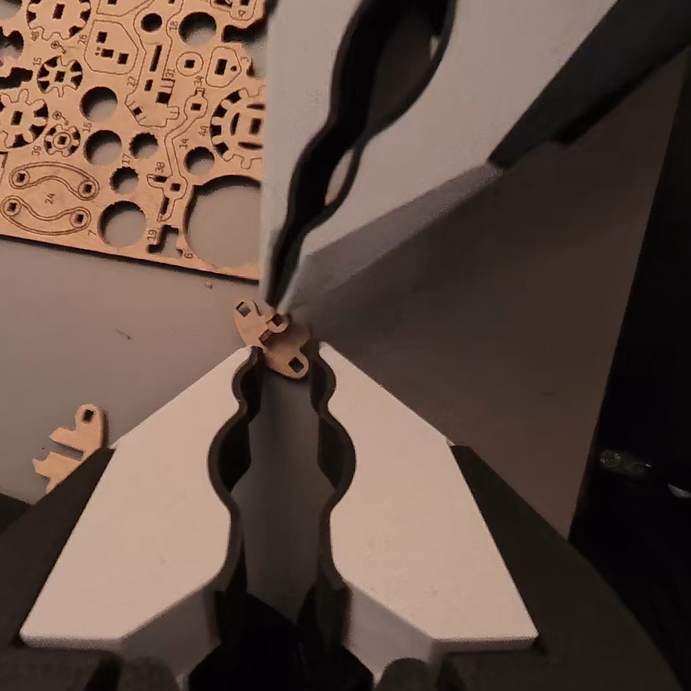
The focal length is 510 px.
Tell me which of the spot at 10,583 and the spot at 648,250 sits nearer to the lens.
the spot at 10,583
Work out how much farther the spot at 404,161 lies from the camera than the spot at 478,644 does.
50 millimetres
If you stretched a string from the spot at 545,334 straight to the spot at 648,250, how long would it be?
184 millimetres
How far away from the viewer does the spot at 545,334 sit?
162 millimetres
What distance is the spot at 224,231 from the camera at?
166 millimetres
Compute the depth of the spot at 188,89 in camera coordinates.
175 millimetres
